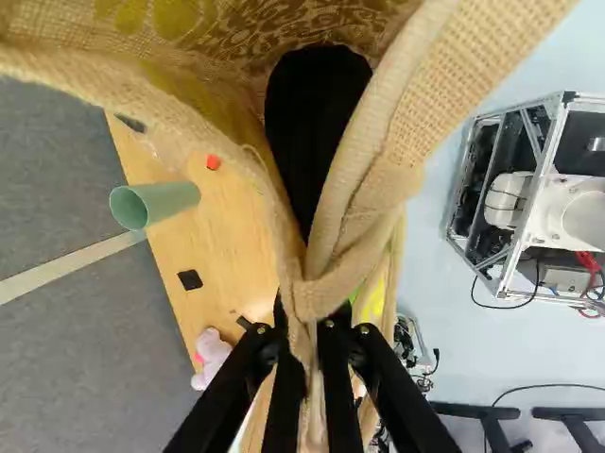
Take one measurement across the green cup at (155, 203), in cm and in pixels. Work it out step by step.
Actual size ≈ 8.2 cm
Edges: (153, 183), (157, 222)
Size in the image = √((157 − 153)² + (222 − 183)²) = 39 px
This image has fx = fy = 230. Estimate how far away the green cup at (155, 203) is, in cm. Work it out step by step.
Depth = focal length × actual size ÷ size in the image = 230 × 8.2 ÷ 39 = 48.4 cm
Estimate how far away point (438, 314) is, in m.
1.329
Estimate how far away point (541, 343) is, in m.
1.249
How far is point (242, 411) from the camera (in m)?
0.102
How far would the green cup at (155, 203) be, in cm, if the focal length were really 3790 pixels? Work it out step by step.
Depth = focal length × actual size ÷ size in the image = 3790 × 8.2 ÷ 39 = 796.9 cm
